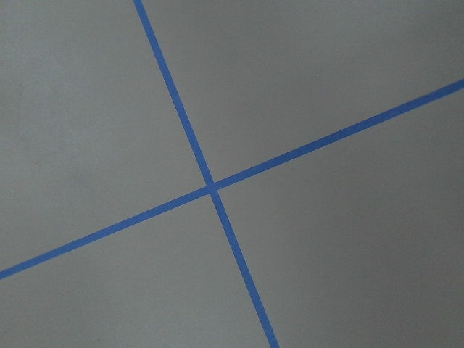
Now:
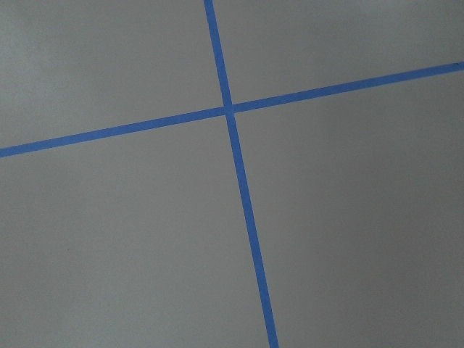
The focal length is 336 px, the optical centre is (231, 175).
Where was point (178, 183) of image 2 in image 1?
[180, 265]
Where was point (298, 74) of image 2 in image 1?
[269, 141]
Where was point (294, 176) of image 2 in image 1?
[285, 239]
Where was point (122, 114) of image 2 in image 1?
[119, 211]
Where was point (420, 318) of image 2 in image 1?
out of view
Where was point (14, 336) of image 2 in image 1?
out of view
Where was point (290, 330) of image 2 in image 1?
out of view
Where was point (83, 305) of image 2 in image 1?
out of view
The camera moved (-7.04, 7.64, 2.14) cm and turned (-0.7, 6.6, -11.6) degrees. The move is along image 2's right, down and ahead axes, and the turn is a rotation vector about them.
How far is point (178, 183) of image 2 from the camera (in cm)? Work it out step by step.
In image 1: (180, 265)
Lens distortion: small
Corrected for the turn = (180, 265) rotated by (0.7, -6.6, 11.6) degrees = (123, 247)
Shift in y = 247 - 183 = 64 px
Pixels from centre = 247 - 175 = 72 px
Depth = (focal length * move down - pixels from centre * move ahead) / shift = (336 * 7.64 - 72 * 2.14) / 64 = (2567.04 - 154.08) / 64 = 2412.96 / 64 = 37.7 cm
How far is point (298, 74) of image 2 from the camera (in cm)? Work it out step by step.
In image 1: (269, 141)
Lens distortion: small
Corrected for the turn = (269, 141) rotated by (0.7, -6.6, 11.6) degrees = (237, 142)
Shift in y = 142 - 74 = 68 px
Pixels from centre = 142 - 175 = -33 px
Depth = (focal length * move down - pixels from centre * move ahead) / shift = (336 * 7.64 - (-33) * 2.14) / 68 = (2567.04 - (-70.62)) / 68 = 2637.66 / 68 = 38.8 cm
